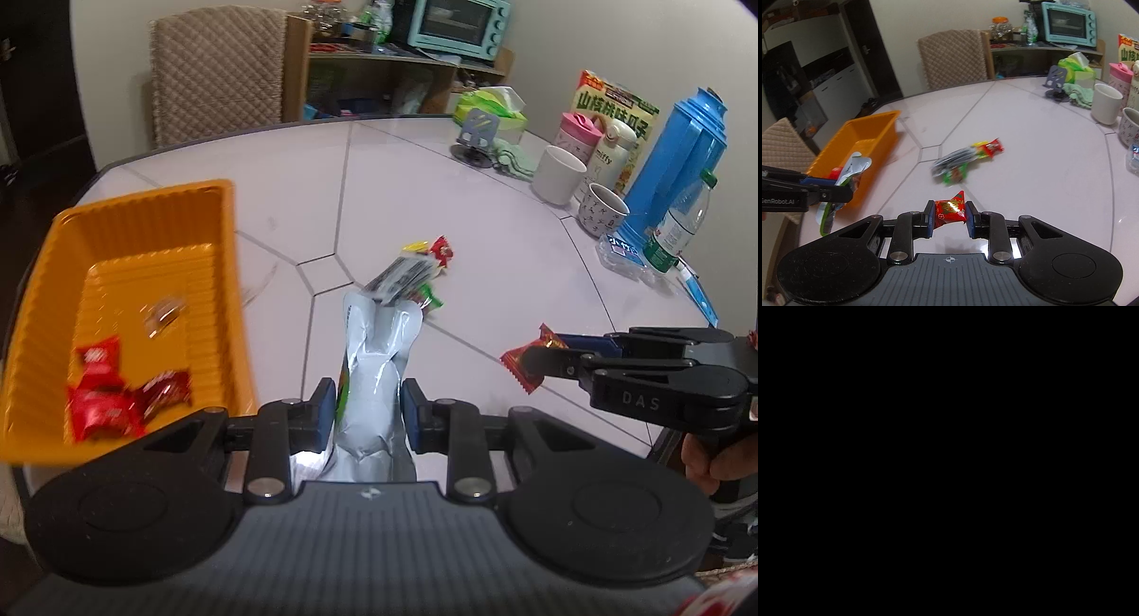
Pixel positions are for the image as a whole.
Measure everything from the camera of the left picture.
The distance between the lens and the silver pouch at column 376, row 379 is 14.9cm.
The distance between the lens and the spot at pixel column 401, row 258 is 36.4cm.
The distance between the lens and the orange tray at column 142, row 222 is 31.4cm.
